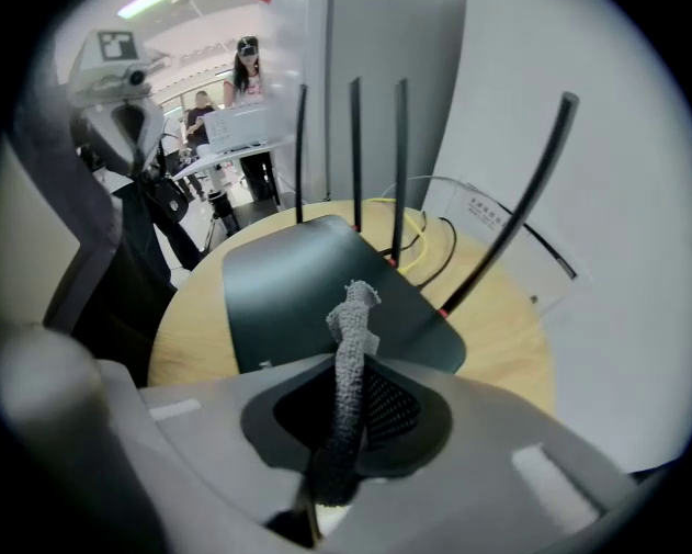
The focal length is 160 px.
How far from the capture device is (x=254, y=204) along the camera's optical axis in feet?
2.772

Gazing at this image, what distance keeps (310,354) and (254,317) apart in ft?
0.208

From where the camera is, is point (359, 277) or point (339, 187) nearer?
point (359, 277)

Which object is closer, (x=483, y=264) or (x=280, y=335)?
(x=483, y=264)

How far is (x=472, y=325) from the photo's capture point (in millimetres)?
185

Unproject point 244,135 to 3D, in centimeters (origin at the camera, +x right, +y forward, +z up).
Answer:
(-57.5, 67.0, 79.0)

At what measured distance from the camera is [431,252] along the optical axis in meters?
0.267

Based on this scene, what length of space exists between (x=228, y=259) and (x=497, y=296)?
398 millimetres

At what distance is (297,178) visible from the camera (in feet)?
0.655

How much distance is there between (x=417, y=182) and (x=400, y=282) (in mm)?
609

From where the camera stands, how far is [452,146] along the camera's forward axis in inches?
11.70

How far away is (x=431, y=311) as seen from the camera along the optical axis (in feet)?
0.486

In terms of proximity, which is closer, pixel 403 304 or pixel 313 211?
pixel 403 304

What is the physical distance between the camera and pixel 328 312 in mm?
146

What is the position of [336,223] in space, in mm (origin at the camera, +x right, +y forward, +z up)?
(-14, 233, 78)

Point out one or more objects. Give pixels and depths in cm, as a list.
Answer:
- grey knitted cloth (349,331): 10.1 cm

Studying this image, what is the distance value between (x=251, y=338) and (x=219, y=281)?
152 millimetres

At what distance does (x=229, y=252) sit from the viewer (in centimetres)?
19.2
